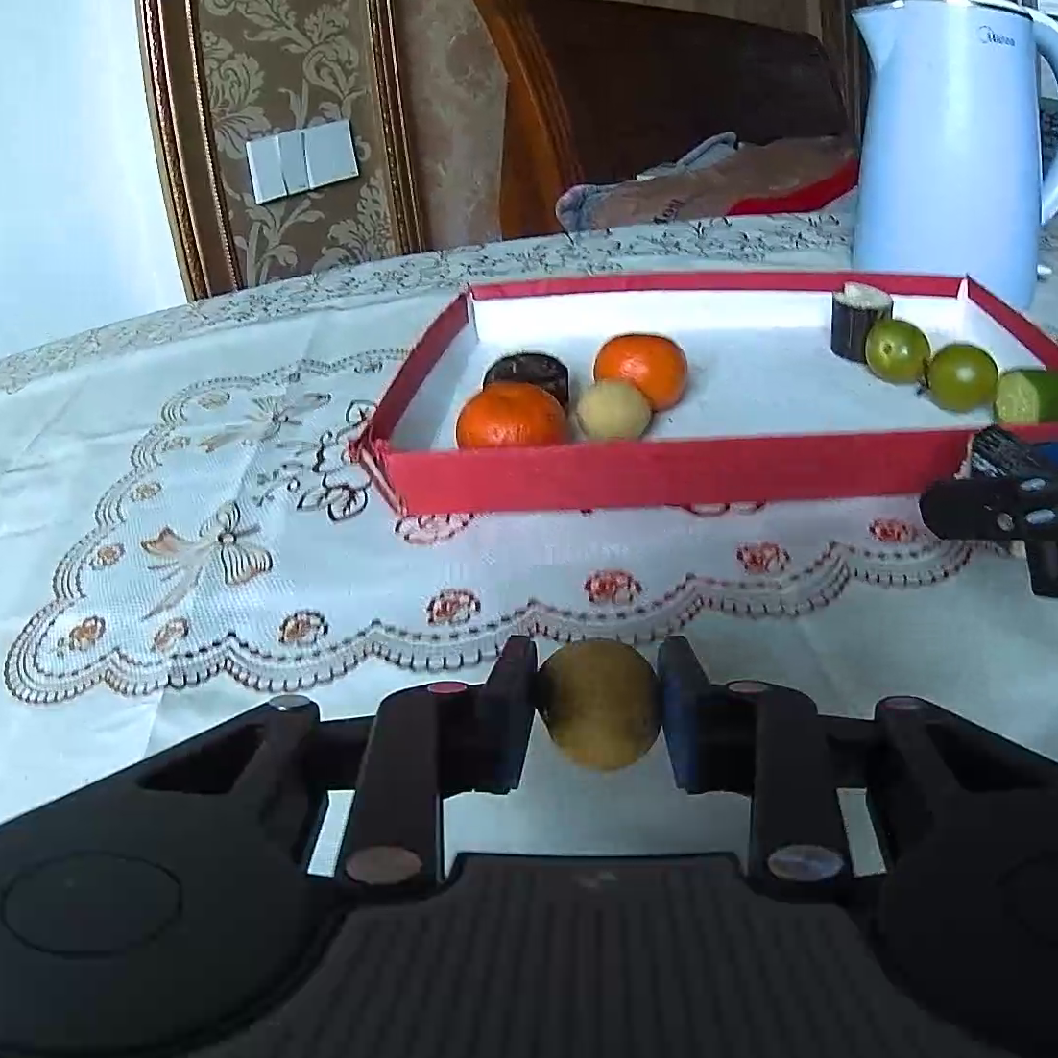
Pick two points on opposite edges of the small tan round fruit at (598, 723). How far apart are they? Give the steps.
True span ≈ 2.6 cm
Endpoints: (596, 639), (600, 770)
Span in the image = √((600 − 596)² + (770 − 639)²) = 131 px
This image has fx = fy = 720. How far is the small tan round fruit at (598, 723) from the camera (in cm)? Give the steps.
Distance from the camera = focal length × true span ÷ span in the image = 720 × 2.6 ÷ 131 = 14.3 cm
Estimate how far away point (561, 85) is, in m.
1.18
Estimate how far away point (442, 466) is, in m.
0.26
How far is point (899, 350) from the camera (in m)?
0.33
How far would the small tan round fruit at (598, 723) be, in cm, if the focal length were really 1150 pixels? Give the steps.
Distance from the camera = focal length × true span ÷ span in the image = 1150 × 2.6 ÷ 131 = 22.8 cm
